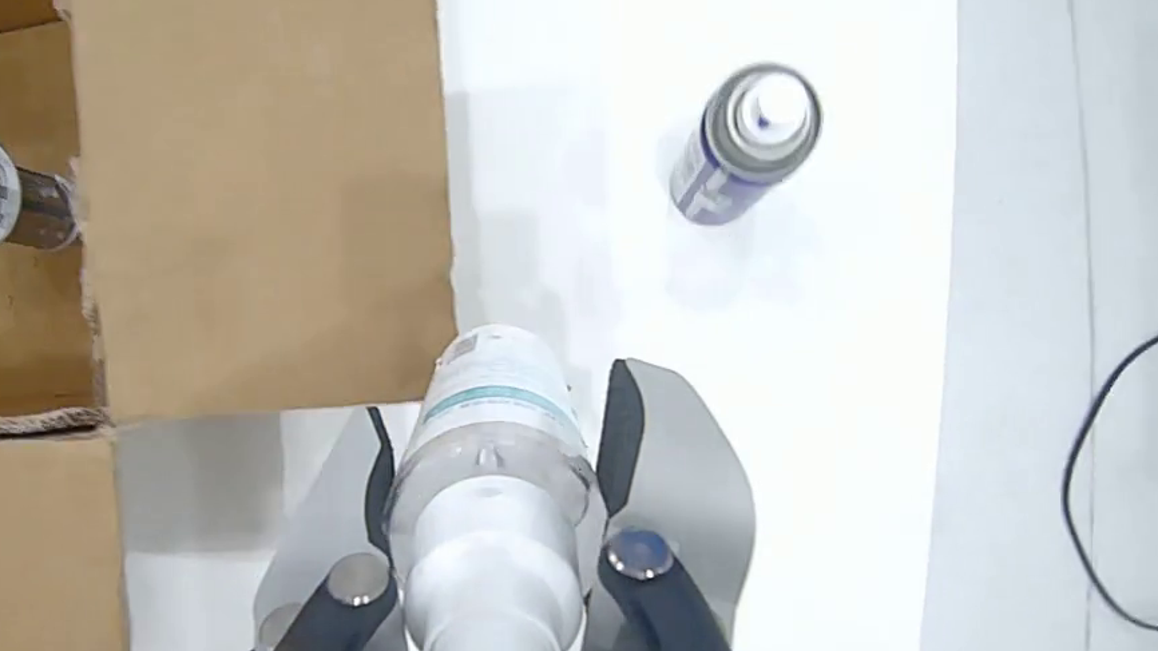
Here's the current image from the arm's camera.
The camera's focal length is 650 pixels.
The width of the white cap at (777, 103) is 2.6 cm.
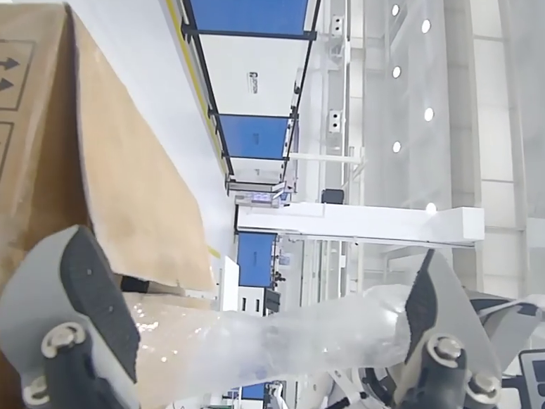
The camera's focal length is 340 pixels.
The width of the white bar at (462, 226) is 59.9 cm.
